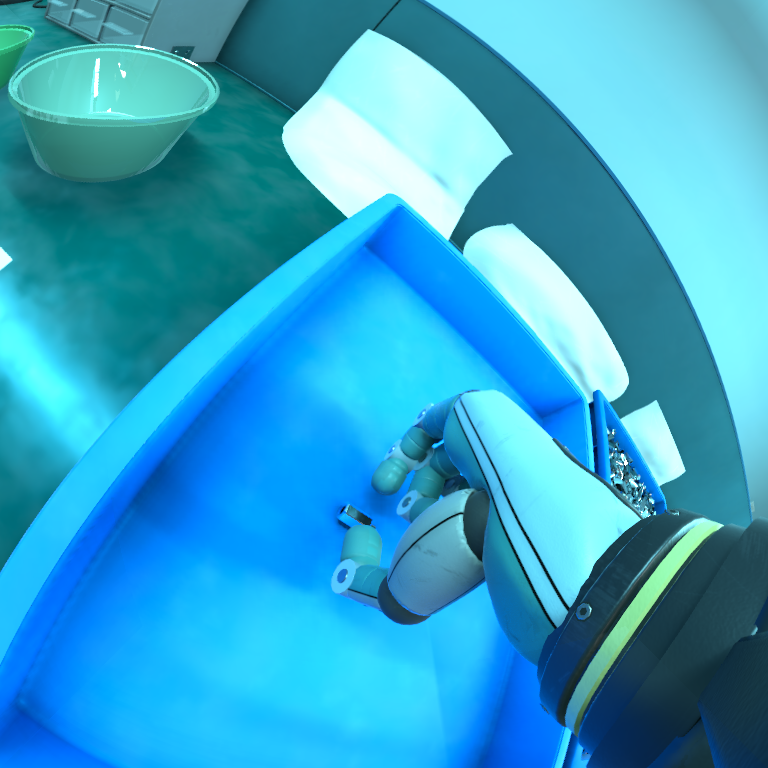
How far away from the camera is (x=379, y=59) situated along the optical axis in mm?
296

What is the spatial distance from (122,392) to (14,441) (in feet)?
0.20

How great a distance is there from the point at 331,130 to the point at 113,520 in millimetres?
423

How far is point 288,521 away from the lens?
162 mm

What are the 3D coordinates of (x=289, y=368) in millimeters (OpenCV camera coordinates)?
(-55, -9, 204)

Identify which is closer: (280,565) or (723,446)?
(280,565)

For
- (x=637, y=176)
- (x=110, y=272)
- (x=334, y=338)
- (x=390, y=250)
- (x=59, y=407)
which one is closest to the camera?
(x=59, y=407)

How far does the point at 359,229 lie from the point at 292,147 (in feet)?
0.69

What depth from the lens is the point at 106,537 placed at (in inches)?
4.11

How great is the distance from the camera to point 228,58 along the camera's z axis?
0.33m

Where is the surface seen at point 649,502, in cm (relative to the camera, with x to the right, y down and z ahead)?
(40.5, 18.1, 42.0)

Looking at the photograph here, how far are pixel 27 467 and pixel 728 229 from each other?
1477 millimetres

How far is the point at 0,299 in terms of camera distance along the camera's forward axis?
4.16 inches

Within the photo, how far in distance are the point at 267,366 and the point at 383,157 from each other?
311 millimetres

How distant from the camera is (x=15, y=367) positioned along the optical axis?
0.10 m

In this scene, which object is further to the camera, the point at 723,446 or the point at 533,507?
the point at 723,446

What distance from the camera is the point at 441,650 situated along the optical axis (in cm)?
17.3

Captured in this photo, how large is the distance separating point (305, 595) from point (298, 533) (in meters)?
0.03

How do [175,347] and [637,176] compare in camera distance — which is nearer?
[175,347]

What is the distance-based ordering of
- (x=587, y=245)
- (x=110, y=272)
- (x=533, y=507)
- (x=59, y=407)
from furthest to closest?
(x=587, y=245) > (x=110, y=272) > (x=59, y=407) > (x=533, y=507)

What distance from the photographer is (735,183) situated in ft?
1.91

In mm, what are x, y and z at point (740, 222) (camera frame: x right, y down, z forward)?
(1133, -513, 644)

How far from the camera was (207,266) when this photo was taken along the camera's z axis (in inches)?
7.94
